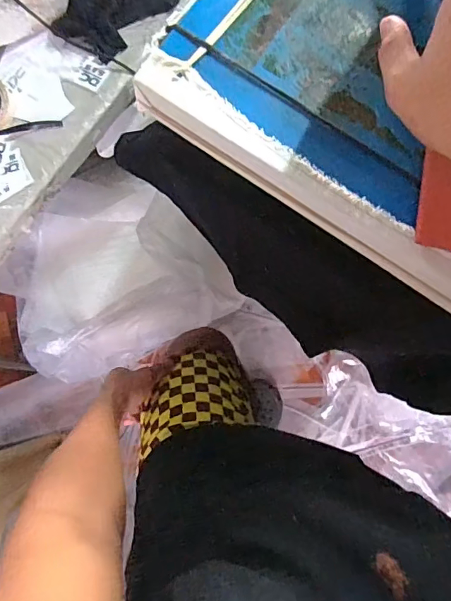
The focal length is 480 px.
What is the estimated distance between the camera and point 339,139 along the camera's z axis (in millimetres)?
367

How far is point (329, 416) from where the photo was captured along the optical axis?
4.227 feet

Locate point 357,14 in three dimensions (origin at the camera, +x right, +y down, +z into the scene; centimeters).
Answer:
(10.6, -23.0, 38.0)

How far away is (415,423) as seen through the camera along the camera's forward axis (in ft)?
4.117

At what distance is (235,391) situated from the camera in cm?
66.1

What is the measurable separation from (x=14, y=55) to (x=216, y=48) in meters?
0.418

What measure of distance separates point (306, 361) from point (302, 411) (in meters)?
0.134

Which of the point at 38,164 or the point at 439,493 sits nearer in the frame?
the point at 38,164

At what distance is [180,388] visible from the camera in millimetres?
633

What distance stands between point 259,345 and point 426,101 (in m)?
1.086

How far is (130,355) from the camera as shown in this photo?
2.893 ft

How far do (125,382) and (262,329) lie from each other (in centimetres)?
76.2

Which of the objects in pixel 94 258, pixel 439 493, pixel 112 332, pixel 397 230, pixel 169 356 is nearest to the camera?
pixel 397 230

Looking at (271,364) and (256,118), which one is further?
(271,364)

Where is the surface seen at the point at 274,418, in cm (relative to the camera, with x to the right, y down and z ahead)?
(12.6, 30.2, 124.9)

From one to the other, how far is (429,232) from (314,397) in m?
1.009

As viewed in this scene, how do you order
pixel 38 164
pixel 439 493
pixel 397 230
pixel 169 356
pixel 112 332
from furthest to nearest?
1. pixel 439 493
2. pixel 112 332
3. pixel 169 356
4. pixel 38 164
5. pixel 397 230

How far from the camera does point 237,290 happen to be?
3.017 ft

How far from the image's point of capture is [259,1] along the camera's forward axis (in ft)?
1.254

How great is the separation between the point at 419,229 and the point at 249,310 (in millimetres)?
974

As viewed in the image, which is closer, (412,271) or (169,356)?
(412,271)

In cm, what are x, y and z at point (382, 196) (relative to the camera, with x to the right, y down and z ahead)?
(11.8, -7.8, 36.1)

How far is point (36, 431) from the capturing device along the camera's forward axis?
50.52 inches
